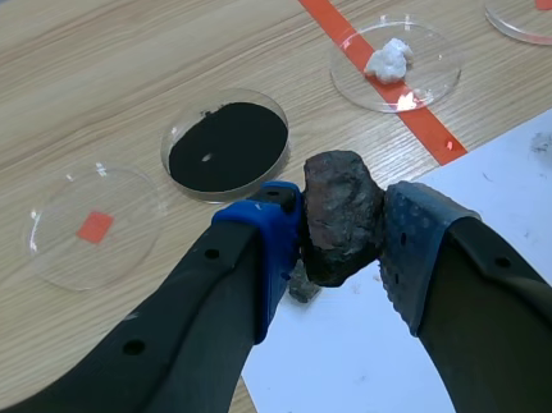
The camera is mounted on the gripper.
How far does the camera sit from the dark brown lumpy mineral seen at 341,215? Use millimetres. Answer: About 127 mm
Is the spot at pixel 441,247 more remote from the camera than the spot at pixel 512,133? Answer: No
Which is further into the scene, the spot at pixel 51,219 or the spot at pixel 190,379? Answer: The spot at pixel 51,219
I'd like the distance from the camera to the spot at pixel 505,232. Use millimetres. Answer: About 280 mm
Let me know the depth of the spot at pixel 493,115. Use millimetres. Answer: About 323 mm
